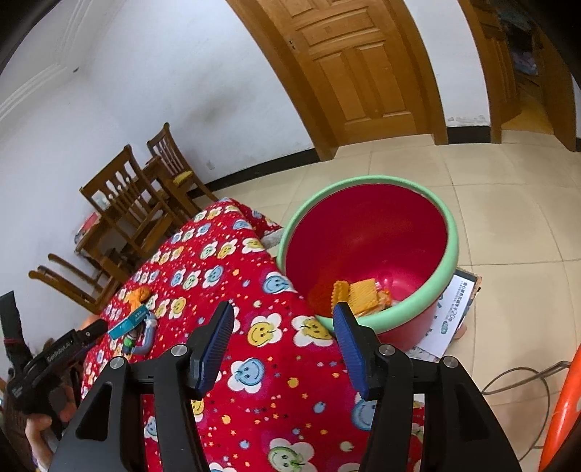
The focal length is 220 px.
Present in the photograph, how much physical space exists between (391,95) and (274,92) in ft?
2.715

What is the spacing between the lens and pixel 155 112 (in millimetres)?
1694

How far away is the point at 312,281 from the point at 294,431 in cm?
27.5

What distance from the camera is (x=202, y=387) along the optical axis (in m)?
0.063

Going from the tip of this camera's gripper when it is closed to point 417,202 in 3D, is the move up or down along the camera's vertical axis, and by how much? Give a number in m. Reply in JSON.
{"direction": "up", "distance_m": 0.102}

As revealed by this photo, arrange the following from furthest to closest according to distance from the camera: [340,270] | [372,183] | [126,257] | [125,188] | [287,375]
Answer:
[126,257] > [125,188] > [340,270] > [372,183] > [287,375]

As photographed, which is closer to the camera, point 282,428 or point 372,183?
point 282,428

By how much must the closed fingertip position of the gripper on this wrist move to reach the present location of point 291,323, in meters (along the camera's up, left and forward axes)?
(-0.029, -0.004, 0.061)

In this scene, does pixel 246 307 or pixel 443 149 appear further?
pixel 443 149

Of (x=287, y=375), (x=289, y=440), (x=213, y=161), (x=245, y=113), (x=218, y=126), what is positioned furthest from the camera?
(x=213, y=161)

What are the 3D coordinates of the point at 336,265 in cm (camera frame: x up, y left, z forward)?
(-3.1, -9.5, 41.7)

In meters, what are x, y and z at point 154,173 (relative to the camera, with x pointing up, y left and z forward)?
(0.514, 0.897, 1.294)

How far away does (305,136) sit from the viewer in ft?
5.050

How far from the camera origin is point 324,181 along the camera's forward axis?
1450 mm

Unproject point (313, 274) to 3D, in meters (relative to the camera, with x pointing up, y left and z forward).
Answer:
(-0.045, -0.048, 0.385)

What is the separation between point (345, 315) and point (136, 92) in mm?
2678

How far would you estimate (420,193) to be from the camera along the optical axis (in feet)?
0.866

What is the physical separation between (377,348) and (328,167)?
5.303 ft

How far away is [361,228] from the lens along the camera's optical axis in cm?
38.3

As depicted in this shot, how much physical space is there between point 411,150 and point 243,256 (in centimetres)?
144.9

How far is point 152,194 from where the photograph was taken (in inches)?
47.92

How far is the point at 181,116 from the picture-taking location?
1.670 metres

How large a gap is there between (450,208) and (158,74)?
7.935 feet

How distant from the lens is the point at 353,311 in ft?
1.291

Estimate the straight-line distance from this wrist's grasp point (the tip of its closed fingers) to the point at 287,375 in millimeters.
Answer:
70

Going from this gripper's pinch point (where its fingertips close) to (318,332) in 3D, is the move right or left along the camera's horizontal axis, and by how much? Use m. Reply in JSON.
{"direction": "right", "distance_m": 0.026}

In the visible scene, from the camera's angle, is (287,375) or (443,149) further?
(443,149)
